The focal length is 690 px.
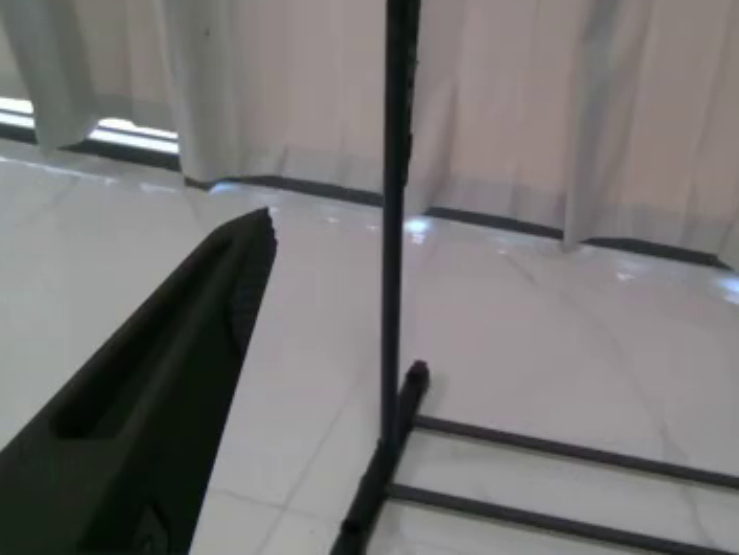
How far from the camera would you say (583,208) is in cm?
149.9

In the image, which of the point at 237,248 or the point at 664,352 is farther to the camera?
the point at 664,352

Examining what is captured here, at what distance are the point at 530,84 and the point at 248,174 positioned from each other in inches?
29.76

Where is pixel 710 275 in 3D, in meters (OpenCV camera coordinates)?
(0.788, -0.002, 1.468)

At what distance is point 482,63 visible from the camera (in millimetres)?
1475

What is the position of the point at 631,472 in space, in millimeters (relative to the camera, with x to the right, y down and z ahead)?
(398, 298, 994)

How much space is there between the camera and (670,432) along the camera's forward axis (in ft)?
3.483

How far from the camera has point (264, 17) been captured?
156.1 cm

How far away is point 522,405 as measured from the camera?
1126 millimetres

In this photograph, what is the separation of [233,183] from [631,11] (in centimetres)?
104.4

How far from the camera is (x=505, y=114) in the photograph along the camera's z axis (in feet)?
4.994

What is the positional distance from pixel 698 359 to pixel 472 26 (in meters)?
0.837

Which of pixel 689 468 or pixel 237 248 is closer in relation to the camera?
pixel 237 248

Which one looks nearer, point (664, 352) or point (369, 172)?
point (664, 352)

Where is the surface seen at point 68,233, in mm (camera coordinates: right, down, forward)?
(-636, -97, 1570)

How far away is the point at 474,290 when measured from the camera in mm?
1425

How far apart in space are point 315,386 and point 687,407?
0.639m

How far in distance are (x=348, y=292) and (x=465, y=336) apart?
0.874 ft

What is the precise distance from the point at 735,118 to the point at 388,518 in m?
1.086

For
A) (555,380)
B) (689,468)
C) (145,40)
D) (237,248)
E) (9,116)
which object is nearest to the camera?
(237,248)

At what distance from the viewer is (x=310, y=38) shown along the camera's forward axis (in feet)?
5.116

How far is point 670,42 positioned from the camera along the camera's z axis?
1312 mm

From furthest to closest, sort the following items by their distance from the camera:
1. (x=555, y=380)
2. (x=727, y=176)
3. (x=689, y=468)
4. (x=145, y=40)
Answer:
1. (x=145, y=40)
2. (x=727, y=176)
3. (x=555, y=380)
4. (x=689, y=468)
